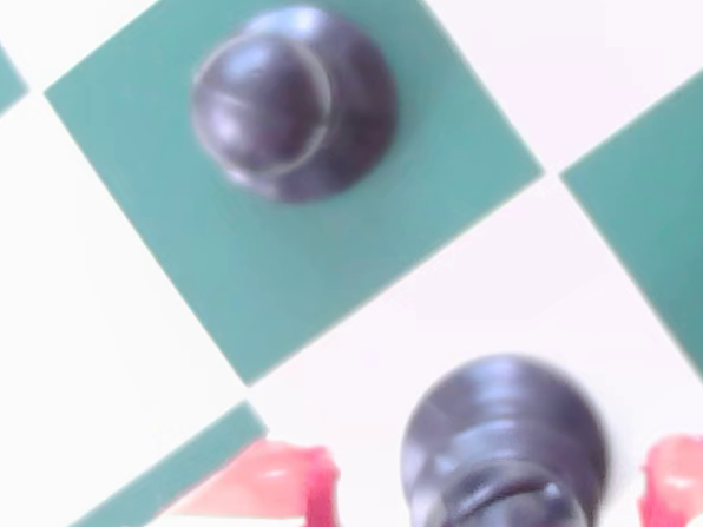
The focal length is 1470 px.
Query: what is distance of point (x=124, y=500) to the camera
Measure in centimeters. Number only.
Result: 15.0
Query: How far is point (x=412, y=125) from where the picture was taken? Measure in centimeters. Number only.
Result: 14.4
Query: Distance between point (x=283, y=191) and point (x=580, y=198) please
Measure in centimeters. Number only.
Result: 2.9
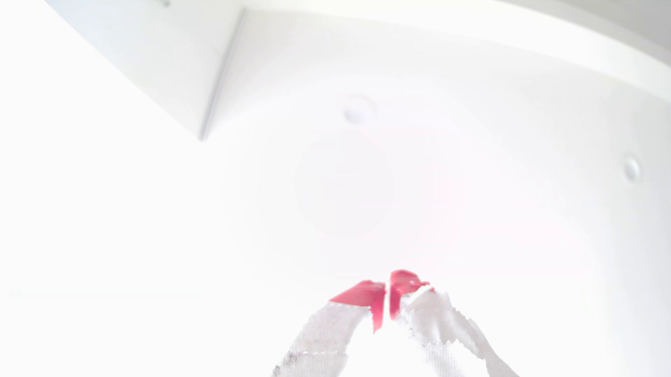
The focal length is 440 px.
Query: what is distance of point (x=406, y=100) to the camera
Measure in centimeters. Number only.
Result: 20.2
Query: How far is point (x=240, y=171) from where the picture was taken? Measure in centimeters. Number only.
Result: 20.2
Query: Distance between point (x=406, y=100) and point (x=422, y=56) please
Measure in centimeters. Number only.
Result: 2.6
